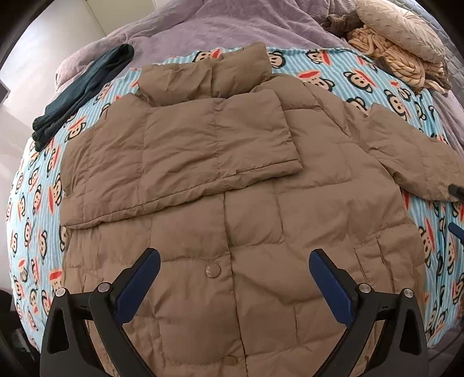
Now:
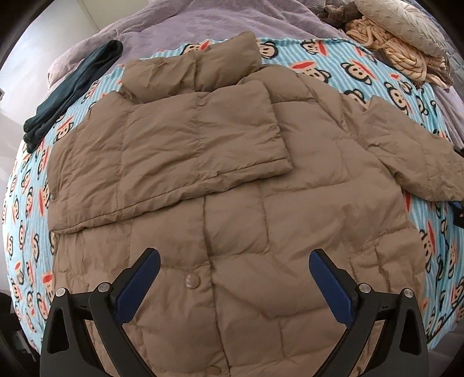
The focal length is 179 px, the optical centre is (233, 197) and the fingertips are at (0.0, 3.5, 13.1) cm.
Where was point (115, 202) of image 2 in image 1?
[136, 197]
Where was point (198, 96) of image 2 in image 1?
[215, 101]
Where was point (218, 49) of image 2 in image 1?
[232, 59]
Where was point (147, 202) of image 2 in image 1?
[169, 197]
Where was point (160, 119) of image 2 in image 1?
[179, 122]
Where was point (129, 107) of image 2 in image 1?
[147, 109]
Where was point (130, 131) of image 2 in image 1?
[151, 131]
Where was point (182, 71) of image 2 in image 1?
[199, 77]
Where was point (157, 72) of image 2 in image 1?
[175, 77]
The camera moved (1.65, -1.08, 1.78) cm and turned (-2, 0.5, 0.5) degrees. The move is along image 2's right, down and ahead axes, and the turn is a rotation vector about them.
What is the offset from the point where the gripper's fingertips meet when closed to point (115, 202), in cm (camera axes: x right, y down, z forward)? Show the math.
Same point in image 1: (136, 197)
Lens distortion: too large to triangulate
Estimated depth ≈ 16.6 cm
Right of the camera ≈ -12.9 cm
Down from the camera ≈ 0.5 cm
Offset = (right, down, depth) - fingertips = (-12.9, 0.5, 16.6) - (0.0, 3.5, 13.1) = (-12.9, -3.0, 3.5) cm
If I closed now, would that point be between the fingertips? no
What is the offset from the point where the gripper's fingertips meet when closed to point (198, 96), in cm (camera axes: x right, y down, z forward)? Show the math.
Same point in image 1: (215, 101)
Lens distortion: too large to triangulate
Estimated depth ≈ 20.2 cm
Right of the camera ≈ -4.4 cm
Down from the camera ≈ -13.2 cm
Offset = (right, down, depth) - fingertips = (-4.4, -13.2, 20.2) - (0.0, 3.5, 13.1) = (-4.4, -16.7, 7.1) cm
If I closed now, would that point be between the fingertips? no
